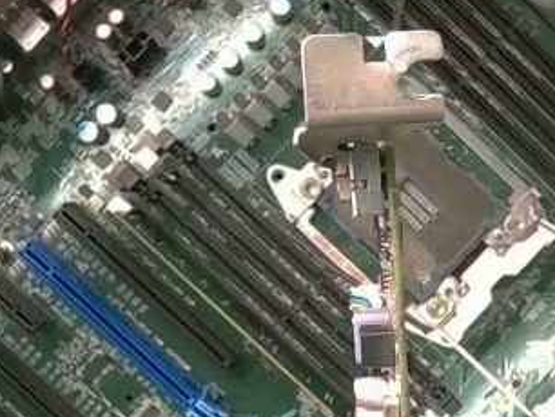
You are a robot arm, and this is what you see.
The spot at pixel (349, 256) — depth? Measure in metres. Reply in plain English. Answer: It's 0.284 metres away.
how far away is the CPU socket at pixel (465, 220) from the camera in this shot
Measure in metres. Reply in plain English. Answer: It's about 0.281 metres away.
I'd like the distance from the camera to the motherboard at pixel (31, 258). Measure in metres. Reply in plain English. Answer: Approximately 0.284 metres.
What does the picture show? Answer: A small circuit board with a metal bracket is seen edge-on above a green motherboard with a processor socket and several long slots.
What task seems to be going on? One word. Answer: Assembly
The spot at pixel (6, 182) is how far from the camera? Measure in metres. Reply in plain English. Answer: 0.293 metres.
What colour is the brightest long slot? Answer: The brightest long slot is blue.
